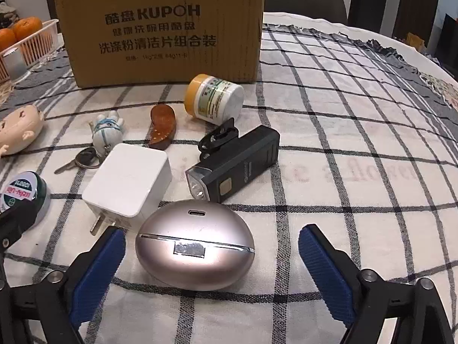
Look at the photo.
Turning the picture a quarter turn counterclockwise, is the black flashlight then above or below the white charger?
above
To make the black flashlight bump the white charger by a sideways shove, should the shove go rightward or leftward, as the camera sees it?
leftward
